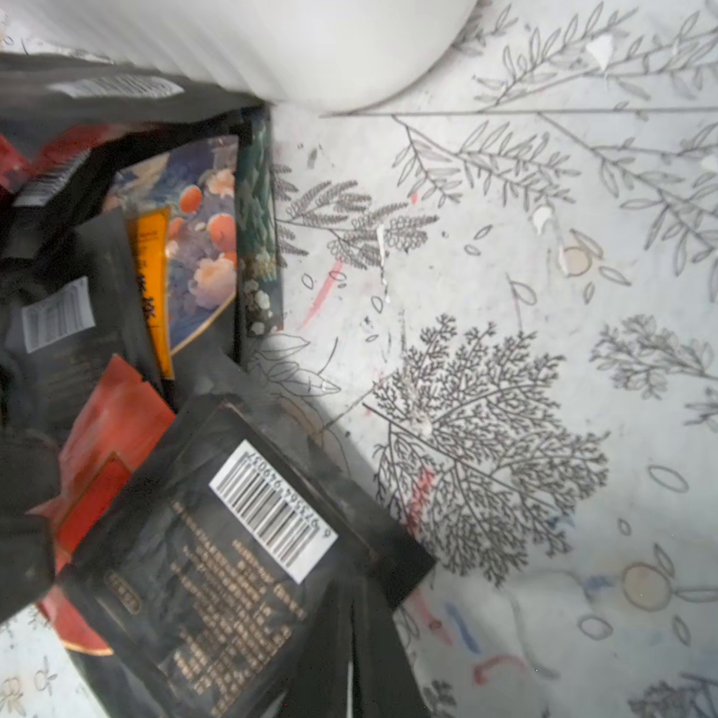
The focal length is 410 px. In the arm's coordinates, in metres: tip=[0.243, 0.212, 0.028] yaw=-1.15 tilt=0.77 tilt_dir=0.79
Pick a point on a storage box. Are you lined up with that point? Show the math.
Storage box: pixel (276, 51)
Where the gripper would land, going straight down: (352, 602)
Offset right in the image ≈ -0.014 m
Offset up in the image ≈ 0.127 m
Image right, in the arm's axes = (cos(yaw), sin(yaw)) = (cos(-1.15), sin(-1.15)) = (0.408, -0.913)
Image up, in the arm's axes = (-sin(yaw), cos(yaw)) = (0.913, 0.408)
Move = offset right · image right + offset up · image up = -0.014 · (0.408, -0.913) + 0.127 · (0.913, 0.408) = (0.110, 0.065) m
New position = tip + move = (0.243, 0.212) + (0.110, 0.065) = (0.353, 0.277) m
Length of the move = √(0.110² + 0.065²) = 0.128 m
Lined up (within 0.02 m)? 0.128 ≥ 0.02, so no
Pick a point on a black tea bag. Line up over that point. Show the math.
Black tea bag: pixel (207, 573)
Where the gripper would land, going straight down: (352, 602)
Offset right in the image ≈ -0.043 m
Offset up in the image ≈ 0.001 m
Image right, in the arm's axes = (cos(yaw), sin(yaw)) = (cos(-1.15), sin(-1.15)) = (0.408, -0.913)
Image up, in the arm's axes = (-sin(yaw), cos(yaw)) = (0.913, 0.408)
Move = offset right · image right + offset up · image up = -0.043 · (0.408, -0.913) + 0.001 · (0.913, 0.408) = (-0.017, 0.040) m
New position = tip + move = (0.243, 0.212) + (-0.017, 0.040) = (0.226, 0.252) m
Length of the move = √((-0.017)² + 0.040²) = 0.043 m
Lined up before moving (within 0.02 m)? 0.043 ≥ 0.02, so no
